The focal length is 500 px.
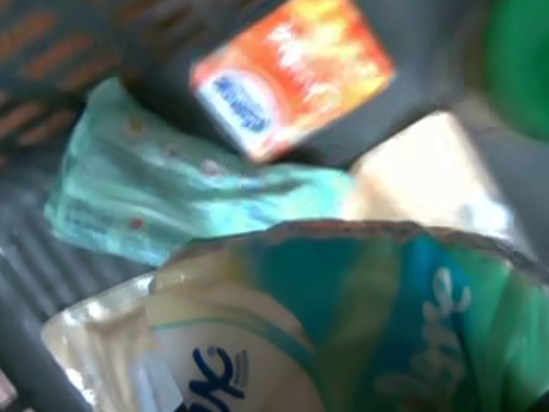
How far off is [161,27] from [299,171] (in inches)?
3.16

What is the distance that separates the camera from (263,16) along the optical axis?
9.20 inches

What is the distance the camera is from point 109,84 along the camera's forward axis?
0.730ft

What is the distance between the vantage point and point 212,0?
20.3 centimetres

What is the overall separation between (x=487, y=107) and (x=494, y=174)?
0.07 meters

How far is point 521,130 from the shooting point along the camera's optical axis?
0.561 feet

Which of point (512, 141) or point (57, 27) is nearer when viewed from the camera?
point (57, 27)

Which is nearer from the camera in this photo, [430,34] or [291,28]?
[291,28]

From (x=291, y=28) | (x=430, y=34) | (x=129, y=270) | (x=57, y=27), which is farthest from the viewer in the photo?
(x=129, y=270)

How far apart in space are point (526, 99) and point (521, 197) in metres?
0.10

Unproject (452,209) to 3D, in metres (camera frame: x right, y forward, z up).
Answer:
(0.083, 0.225, -0.002)

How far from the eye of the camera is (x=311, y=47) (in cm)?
21.6

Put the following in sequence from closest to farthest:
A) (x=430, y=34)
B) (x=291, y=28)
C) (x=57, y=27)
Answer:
1. (x=57, y=27)
2. (x=291, y=28)
3. (x=430, y=34)

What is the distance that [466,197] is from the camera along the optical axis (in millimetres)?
223

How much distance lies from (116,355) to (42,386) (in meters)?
0.04

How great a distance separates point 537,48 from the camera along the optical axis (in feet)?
0.51

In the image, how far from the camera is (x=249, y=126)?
0.741 ft

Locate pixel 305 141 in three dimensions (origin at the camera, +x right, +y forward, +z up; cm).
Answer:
(1.6, 24.7, 3.1)

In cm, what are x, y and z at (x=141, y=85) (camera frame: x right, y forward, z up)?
(-5.9, 23.8, 5.4)

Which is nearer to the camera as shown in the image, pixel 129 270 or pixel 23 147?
pixel 23 147

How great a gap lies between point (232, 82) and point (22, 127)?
0.286 feet

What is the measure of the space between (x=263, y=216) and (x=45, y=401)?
0.15 m

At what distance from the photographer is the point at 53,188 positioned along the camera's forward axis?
26.1 centimetres
